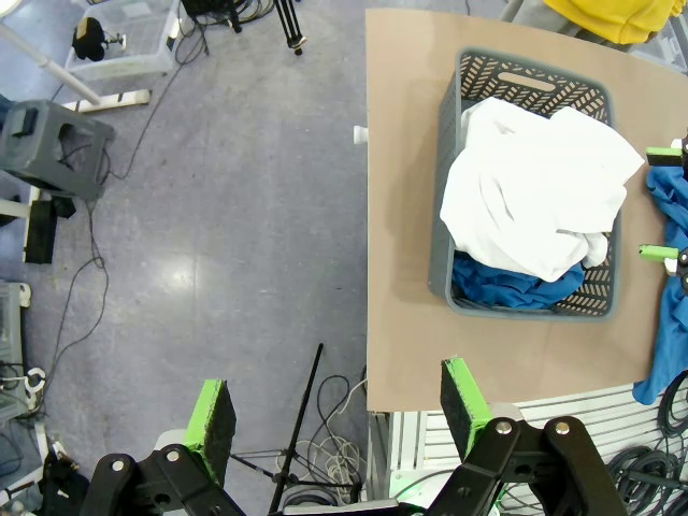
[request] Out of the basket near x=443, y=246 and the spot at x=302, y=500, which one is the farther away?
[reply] the spot at x=302, y=500
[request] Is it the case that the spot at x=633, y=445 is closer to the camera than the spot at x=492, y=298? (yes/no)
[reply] no
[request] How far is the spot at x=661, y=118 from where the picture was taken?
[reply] around 510 mm
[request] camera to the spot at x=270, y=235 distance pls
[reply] around 1379 mm
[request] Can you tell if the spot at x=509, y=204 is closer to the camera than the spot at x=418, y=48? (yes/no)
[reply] yes
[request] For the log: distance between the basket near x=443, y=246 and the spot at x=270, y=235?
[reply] around 1040 mm
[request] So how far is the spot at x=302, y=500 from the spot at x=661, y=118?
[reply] around 1594 mm
